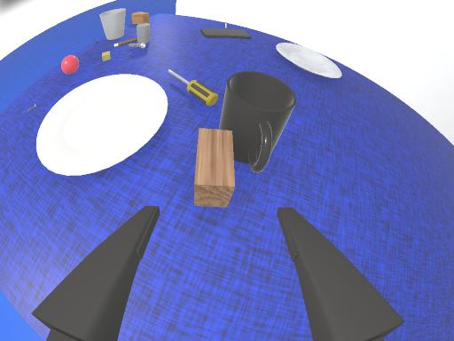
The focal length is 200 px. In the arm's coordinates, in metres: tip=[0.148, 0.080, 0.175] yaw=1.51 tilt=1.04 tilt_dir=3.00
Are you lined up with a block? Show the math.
Block: at (214, 168)
Spot straight below the gripper: (206, 249)
Gap right in the image ≈ 0.001 m
Gap up in the image ≈ 0.064 m
Image right, in the arm's axes = (cos(yaw), sin(yaw)) = (cos(1.51), sin(1.51)) = (0.061, 0.998)
Image up, in the arm's axes = (-sin(yaw), cos(yaw)) = (-0.998, 0.061)
Move = gap right · image right + gap up · image up = 0.001 · (0.061, 0.998) + 0.064 · (-0.998, 0.061) = (-0.064, 0.005) m
Target = tip + move = (0.148, 0.080) + (-0.064, 0.005) = (0.084, 0.085) m
Length of the move = √((-0.064)² + 0.005²) = 0.064 m
Lined up (within 0.02 m)? 0.064 ≥ 0.02, so no
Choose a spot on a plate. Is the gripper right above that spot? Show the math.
Plate: at (100, 123)
Spot straight below the gripper: (206, 249)
Gap right in the image ≈ -0.166 m
Gap up in the image ≈ 0.156 m
Image right, in the arm's axes = (cos(yaw), sin(yaw)) = (cos(1.51), sin(1.51)) = (0.061, 0.998)
Image up, in the arm's axes = (-sin(yaw), cos(yaw)) = (-0.998, 0.061)
Move = gap right · image right + gap up · image up = -0.166 · (0.061, 0.998) + 0.156 · (-0.998, 0.061) = (-0.166, -0.156) m
Target = tip + move = (0.148, 0.080) + (-0.166, -0.156) = (-0.018, -0.076) m
Length of the move = √((-0.166)² + (-0.156)²) = 0.228 m
Lined up (within 0.02 m)? 0.228 ≥ 0.02, so no
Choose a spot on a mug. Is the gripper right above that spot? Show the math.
Mug: at (254, 117)
Spot straight below the gripper: (206, 249)
Gap right in the image ≈ 0.036 m
Gap up in the image ≈ 0.108 m
Image right, in the arm's axes = (cos(yaw), sin(yaw)) = (cos(1.51), sin(1.51)) = (0.061, 0.998)
Image up, in the arm's axes = (-sin(yaw), cos(yaw)) = (-0.998, 0.061)
Move = gap right · image right + gap up · image up = 0.036 · (0.061, 0.998) + 0.108 · (-0.998, 0.061) = (-0.106, 0.043) m
Target = tip + move = (0.148, 0.080) + (-0.106, 0.043) = (0.042, 0.123) m
Length of the move = √((-0.106)² + 0.043²) = 0.114 m
Lined up (within 0.02 m)? 0.114 ≥ 0.02, so no
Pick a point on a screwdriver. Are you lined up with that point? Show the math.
Screwdriver: at (199, 91)
Spot straight below the gripper: (206, 249)
Gap right in the image ≈ -0.026 m
Gap up in the image ≈ 0.223 m
Image right, in the arm's axes = (cos(yaw), sin(yaw)) = (cos(1.51), sin(1.51)) = (0.061, 0.998)
Image up, in the arm's axes = (-sin(yaw), cos(yaw)) = (-0.998, 0.061)
Move = gap right · image right + gap up · image up = -0.026 · (0.061, 0.998) + 0.223 · (-0.998, 0.061) = (-0.224, -0.012) m
Target = tip + move = (0.148, 0.080) + (-0.224, -0.012) = (-0.076, 0.068) m
Length of the move = √((-0.224)² + (-0.012)²) = 0.224 m
Lined up (within 0.02 m)? 0.224 ≥ 0.02, so no
